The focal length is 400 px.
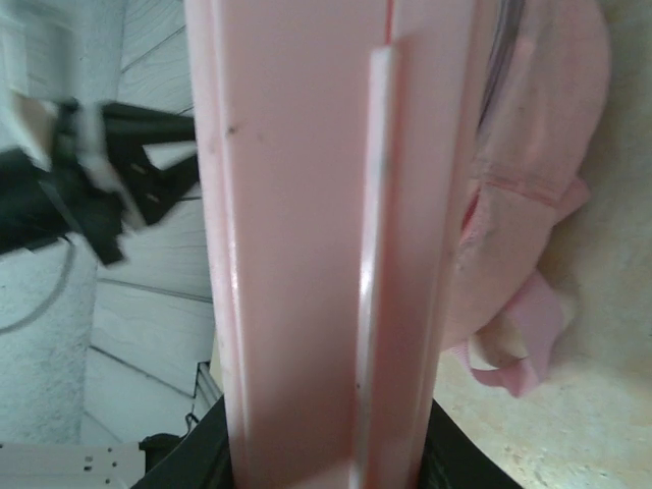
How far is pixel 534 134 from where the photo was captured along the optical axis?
0.169 meters

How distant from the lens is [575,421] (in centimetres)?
18.8

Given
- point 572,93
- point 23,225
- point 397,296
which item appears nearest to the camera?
point 397,296

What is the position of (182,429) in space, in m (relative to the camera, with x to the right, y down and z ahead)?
(-0.298, 0.382, 0.814)

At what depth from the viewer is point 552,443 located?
0.196 m

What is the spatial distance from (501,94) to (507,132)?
0.056ft

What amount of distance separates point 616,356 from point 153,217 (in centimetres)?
24.5

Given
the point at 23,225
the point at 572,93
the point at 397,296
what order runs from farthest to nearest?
the point at 23,225
the point at 572,93
the point at 397,296

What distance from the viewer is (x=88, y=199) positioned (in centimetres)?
19.7

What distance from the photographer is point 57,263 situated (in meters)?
0.697

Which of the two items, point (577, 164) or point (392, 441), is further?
point (577, 164)

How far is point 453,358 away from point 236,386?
21.4 cm

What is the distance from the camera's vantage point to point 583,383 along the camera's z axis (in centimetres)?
18.7

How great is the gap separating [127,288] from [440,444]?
809 mm

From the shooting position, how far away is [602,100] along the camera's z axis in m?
0.168

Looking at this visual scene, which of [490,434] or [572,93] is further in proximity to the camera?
[490,434]

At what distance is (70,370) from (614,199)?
2.741ft

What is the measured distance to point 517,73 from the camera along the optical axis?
16.8 cm

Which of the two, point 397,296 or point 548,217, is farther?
point 548,217

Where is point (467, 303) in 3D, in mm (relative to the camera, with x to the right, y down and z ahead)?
(65, 28, 186)

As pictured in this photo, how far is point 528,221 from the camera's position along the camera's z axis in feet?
0.572

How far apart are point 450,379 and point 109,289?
27.62 inches

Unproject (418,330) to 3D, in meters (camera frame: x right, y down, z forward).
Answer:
(0.014, 0.014, 0.063)
